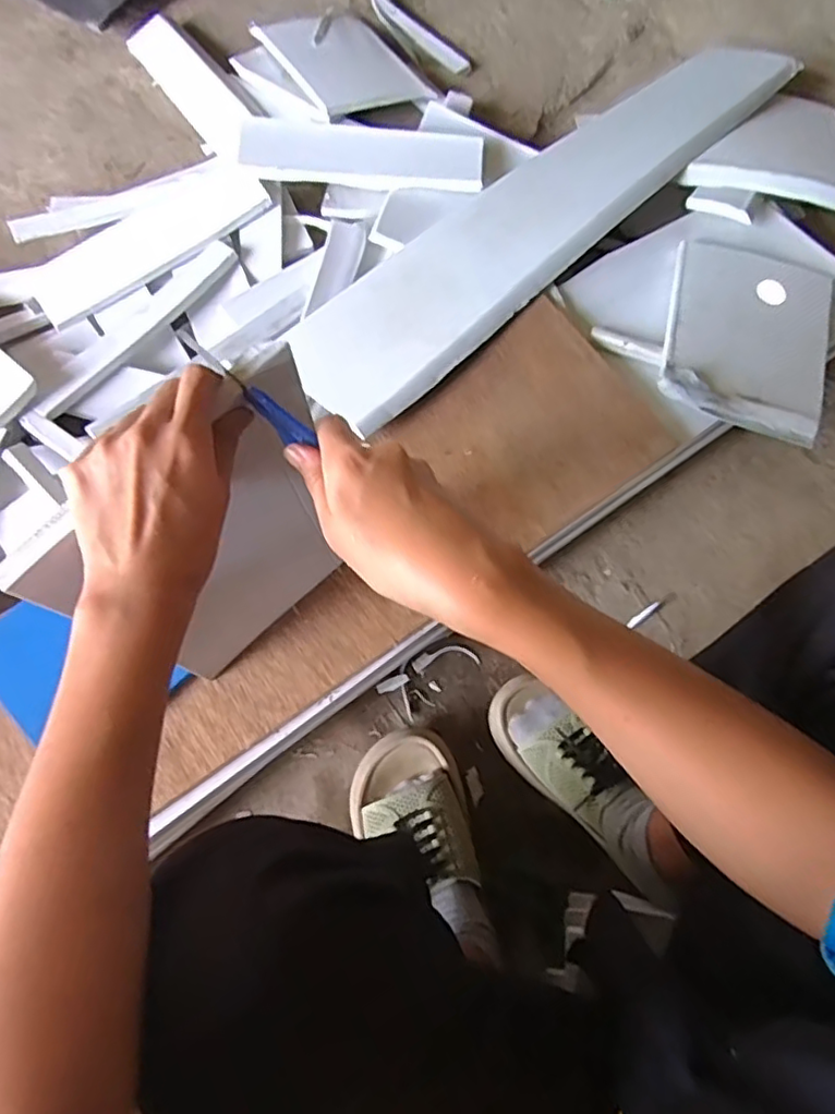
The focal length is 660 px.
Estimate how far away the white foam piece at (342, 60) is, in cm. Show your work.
Edge pixels: (250, 27), (436, 94)
True size ≈ 25.6 cm
Size in the image = √((436 − 250)² + (94 − 27)²) = 198 px
Distance = focal length × true size ÷ size in the image = 660 × 25.6 ÷ 198 = 85.3 cm
